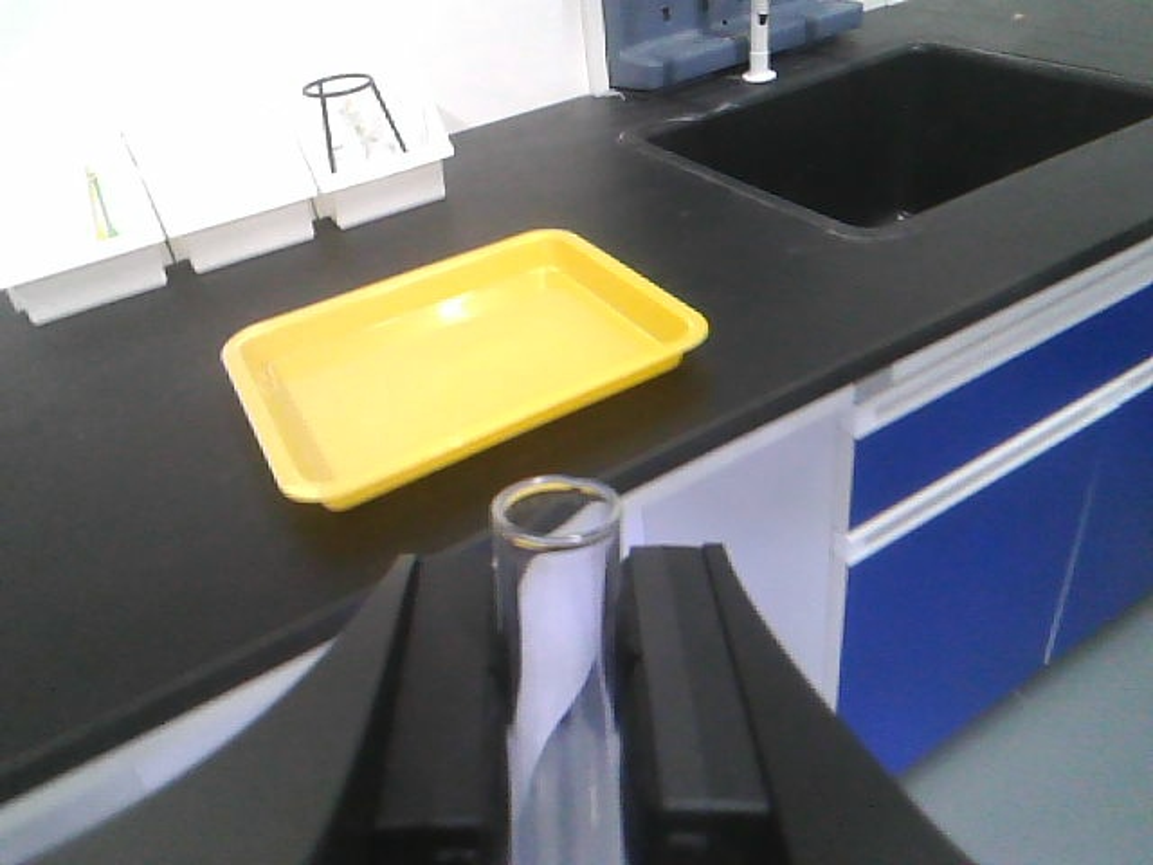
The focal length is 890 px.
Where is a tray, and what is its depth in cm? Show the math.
Position in the image: (373, 386)
Edges: (257, 435), (634, 272)
Apparent size = √((634 - 257)² + (435 - 272)²) = 411 px
Actual size ≈ 32.9 cm
Depth = focal length · actual size / apparent size = 890 · 32.9 / 411 = 71.2 cm
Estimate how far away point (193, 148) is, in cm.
107.5
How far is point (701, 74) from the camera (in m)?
1.248
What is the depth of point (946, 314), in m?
0.708
